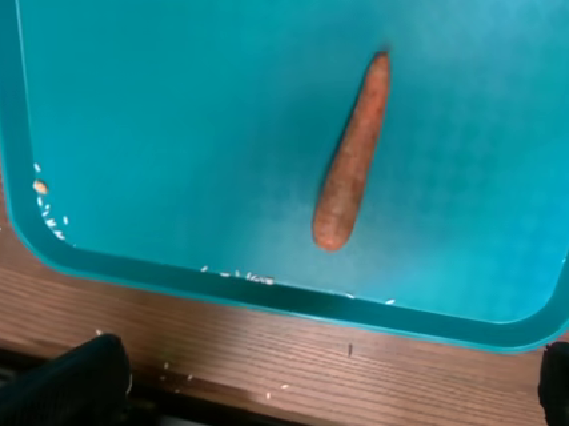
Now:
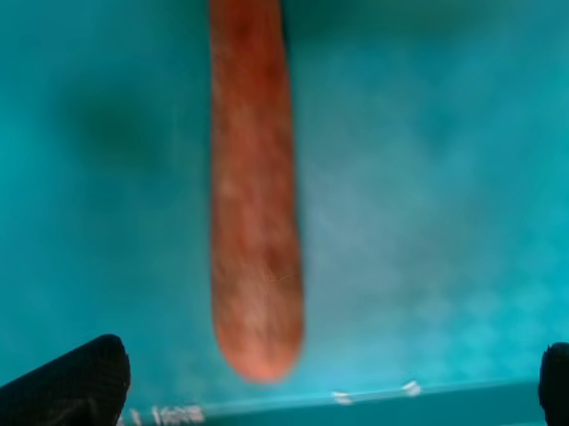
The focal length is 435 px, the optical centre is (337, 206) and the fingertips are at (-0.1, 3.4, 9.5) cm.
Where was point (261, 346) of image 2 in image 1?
[335, 224]
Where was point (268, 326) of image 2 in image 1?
[342, 216]
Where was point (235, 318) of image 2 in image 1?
[329, 207]
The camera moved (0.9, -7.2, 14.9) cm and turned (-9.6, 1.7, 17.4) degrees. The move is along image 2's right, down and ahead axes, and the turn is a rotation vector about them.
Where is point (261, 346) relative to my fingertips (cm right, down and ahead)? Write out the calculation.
Same point in image 1: (335, 224)
Lens distortion: small
Without the rotation = (335, 224) rotated by (9.6, -1.7, -17.4) degrees = (317, 154)
Shift in y = 154 - 346 = -192 px
Pixels from centre = 154 - 206 = -52 px
Depth = (focal length * move down - pixels from centre * move ahead) / shift = (435 * (-7.2) - (-52) * 14.9) / (-192) = (-3132 - (-774.8)) / (-192) = -2357.2 / (-192) = 12.3 cm
Right of the camera = (x - centre x) * depth / focal length = (261 - 337) * 12.3 / 435 = -2.1 cm
Down from the camera = (y - centre y) * depth / focal length = (346 - 206) * 12.3 / 435 = 4.0 cm
From the fingertips = (right, down, depth) - fingertips = (-2.1, 4.0, 12.3) - (-0.1, 3.4, 9.5) = (-2.0, 0.6, 2.8) cm
If I closed now, would that point be between the fingertips? no
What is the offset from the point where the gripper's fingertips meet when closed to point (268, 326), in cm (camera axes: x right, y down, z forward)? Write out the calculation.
Same point in image 1: (342, 216)
Lens distortion: small
Without the rotation = (342, 216) rotated by (9.6, -1.7, -17.4) degrees = (321, 144)
Shift in y = 144 - 326 = -182 px
Pixels from centre = 144 - 206 = -62 px
Depth = (focal length * move down - pixels from centre * move ahead) / shift = (435 * (-7.2) - (-62) * 14.9) / (-182) = (-3132 - (-923.8)) / (-182) = -2208.2 / (-182) = 12.1 cm
Right of the camera = (x - centre x) * depth / focal length = (268 - 337) * 12.1 / 435 = -1.9 cm
Down from the camera = (y - centre y) * depth / focal length = (326 - 206) * 12.1 / 435 = 3.3 cm
From the fingertips = (right, down, depth) - fingertips = (-1.9, 3.3, 12.1) - (-0.1, 3.4, 9.5) = (-1.8, -0.1, 2.6) cm
If I closed now, would that point be between the fingertips? no
